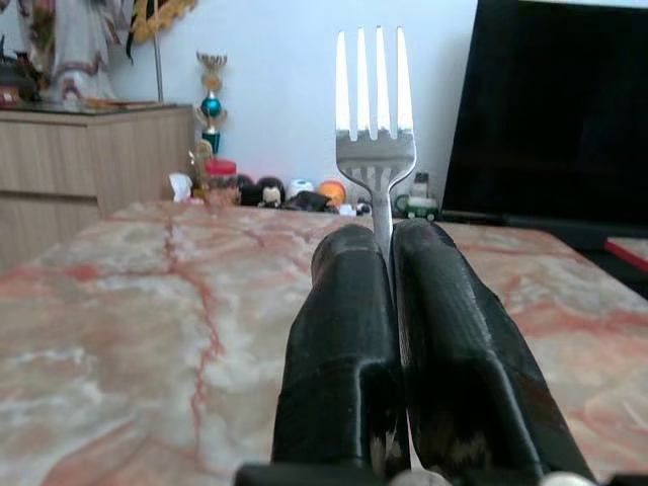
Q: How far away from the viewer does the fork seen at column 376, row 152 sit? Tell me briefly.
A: Roughly 11.8 centimeters.
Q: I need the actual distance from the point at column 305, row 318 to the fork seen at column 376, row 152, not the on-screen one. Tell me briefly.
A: The distance is about 6.3 centimeters.
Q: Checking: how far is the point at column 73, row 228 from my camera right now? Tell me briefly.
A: Its depth is about 92.3 centimeters.
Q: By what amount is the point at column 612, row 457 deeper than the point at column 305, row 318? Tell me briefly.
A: Around 24.1 centimeters deeper.
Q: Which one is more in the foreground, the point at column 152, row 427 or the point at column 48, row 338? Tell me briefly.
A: Looks like the point at column 152, row 427.
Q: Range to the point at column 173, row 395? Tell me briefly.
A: Estimated at 34.1 centimeters.
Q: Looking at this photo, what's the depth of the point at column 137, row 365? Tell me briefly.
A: Roughly 37.5 centimeters.
